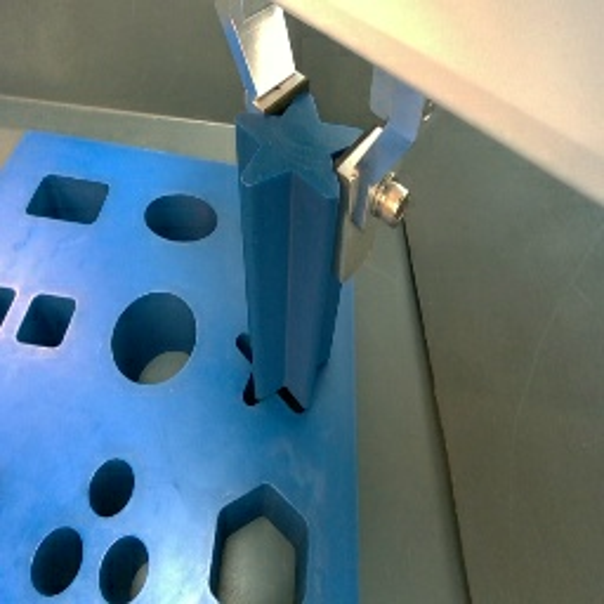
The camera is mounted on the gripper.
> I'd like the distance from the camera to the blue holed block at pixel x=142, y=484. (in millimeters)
161 mm
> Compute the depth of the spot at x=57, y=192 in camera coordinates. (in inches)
9.7 in
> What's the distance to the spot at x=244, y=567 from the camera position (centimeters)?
19.1 cm
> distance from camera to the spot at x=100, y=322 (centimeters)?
19.4 cm
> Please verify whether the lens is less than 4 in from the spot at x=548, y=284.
nope
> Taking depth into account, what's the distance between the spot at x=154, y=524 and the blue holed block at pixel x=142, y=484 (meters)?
0.014 m
